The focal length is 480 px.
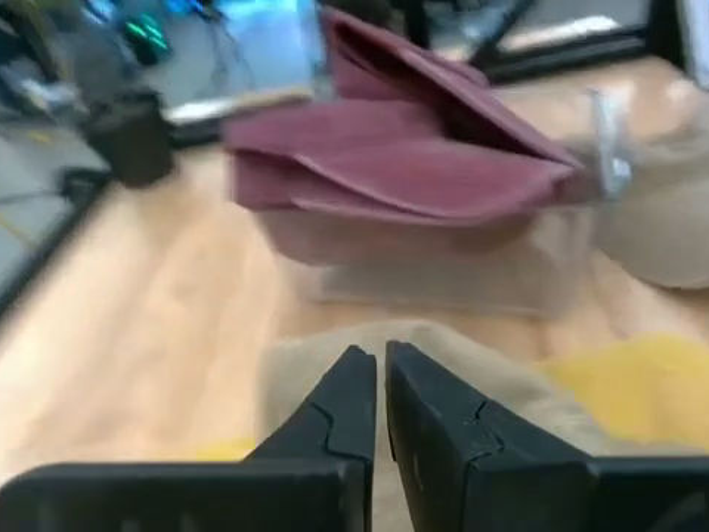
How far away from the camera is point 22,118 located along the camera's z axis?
4.22 m

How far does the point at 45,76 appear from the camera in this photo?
4252mm

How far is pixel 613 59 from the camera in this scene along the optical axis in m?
0.62

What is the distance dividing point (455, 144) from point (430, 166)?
0.03 m

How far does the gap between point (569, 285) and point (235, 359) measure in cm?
25.7

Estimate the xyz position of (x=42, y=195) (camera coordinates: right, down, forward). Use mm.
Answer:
(-2059, -462, 3030)

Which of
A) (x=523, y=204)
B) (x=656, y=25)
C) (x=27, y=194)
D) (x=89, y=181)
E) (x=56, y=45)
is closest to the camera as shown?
(x=523, y=204)

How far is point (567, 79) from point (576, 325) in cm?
42.1

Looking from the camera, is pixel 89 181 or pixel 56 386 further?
pixel 89 181

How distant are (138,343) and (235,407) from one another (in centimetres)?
13.2

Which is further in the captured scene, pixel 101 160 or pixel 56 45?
pixel 56 45

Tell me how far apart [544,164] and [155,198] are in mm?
502

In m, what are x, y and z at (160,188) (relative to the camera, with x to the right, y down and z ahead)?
(-0.266, -0.106, 0.640)

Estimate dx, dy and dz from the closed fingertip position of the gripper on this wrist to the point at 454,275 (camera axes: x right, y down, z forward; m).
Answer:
(0.073, -0.012, 0.272)

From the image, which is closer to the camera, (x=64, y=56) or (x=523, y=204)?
(x=523, y=204)

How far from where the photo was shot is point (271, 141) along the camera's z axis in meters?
0.28

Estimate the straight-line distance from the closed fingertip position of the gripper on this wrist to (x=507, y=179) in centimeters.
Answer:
18.9

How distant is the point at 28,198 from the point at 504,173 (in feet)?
11.74

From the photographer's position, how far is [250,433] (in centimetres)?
31.6

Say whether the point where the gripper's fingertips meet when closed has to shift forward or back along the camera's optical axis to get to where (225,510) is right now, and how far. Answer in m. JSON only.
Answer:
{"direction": "back", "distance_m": 0.074}

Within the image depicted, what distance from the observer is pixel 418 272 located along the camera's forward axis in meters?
0.39

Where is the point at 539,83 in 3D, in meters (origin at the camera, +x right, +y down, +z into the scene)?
(0.237, -0.235, 0.627)

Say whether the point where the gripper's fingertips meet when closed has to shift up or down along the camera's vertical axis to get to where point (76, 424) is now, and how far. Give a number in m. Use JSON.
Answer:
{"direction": "down", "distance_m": 0.101}

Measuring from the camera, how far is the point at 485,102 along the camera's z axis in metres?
0.30

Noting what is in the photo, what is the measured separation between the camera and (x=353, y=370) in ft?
0.29

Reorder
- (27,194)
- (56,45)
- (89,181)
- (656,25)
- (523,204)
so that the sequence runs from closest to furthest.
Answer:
(523,204) → (656,25) → (89,181) → (27,194) → (56,45)

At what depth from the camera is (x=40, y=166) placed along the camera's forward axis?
343.4 cm
